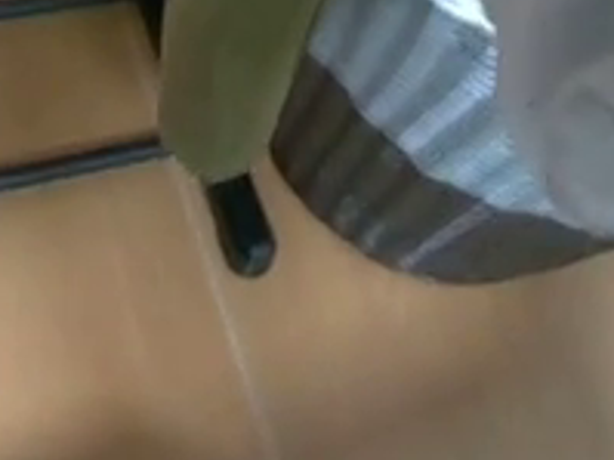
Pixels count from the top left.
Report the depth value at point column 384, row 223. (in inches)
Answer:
31.8 in
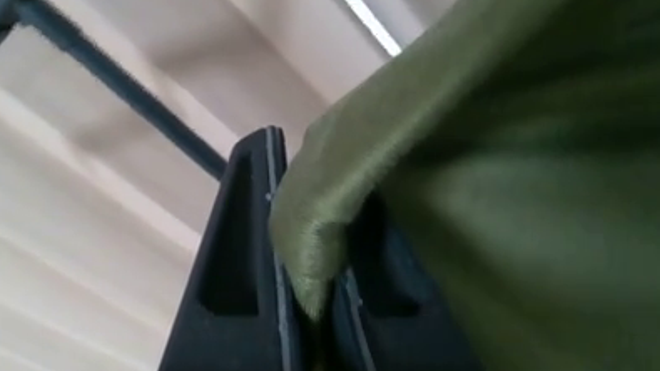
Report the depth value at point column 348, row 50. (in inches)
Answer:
25.9 in
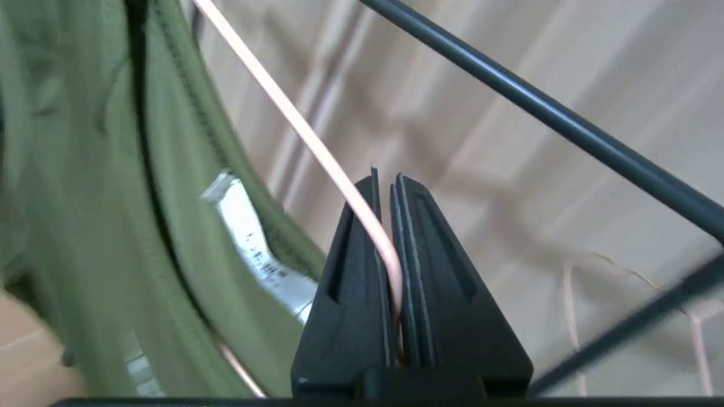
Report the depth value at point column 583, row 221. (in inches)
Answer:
22.5 in
